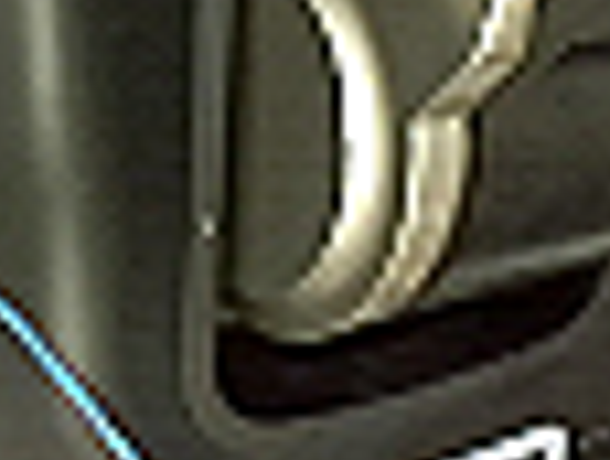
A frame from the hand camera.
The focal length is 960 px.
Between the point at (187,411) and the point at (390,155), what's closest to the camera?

point at (390,155)

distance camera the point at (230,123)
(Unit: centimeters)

27.3

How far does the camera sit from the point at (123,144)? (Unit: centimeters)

27.1

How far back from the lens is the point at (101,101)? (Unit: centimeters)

26.9

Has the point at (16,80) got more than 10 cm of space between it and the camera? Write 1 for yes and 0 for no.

1

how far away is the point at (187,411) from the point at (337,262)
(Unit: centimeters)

7.6

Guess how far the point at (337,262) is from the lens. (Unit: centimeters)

25.2

